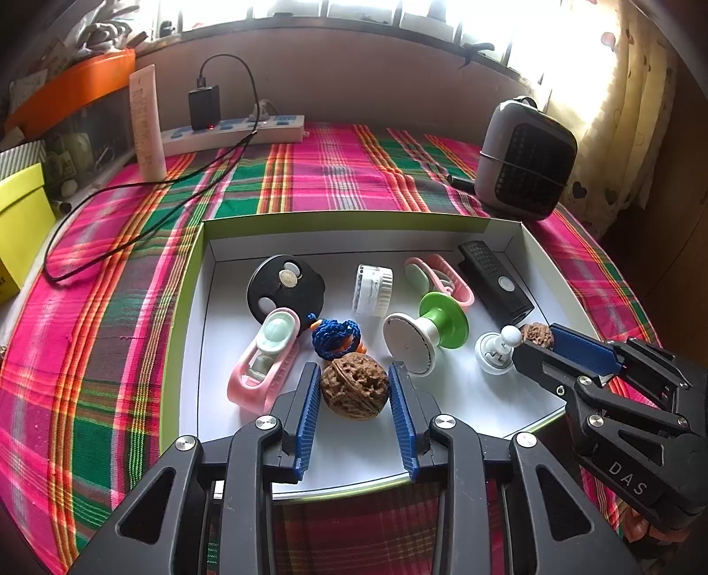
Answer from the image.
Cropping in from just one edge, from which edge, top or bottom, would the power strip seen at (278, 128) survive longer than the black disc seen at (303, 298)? Bottom
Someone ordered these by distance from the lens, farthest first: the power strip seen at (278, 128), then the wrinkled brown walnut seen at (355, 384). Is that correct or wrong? Correct
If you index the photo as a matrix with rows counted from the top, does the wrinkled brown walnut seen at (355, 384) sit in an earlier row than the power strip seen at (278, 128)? No
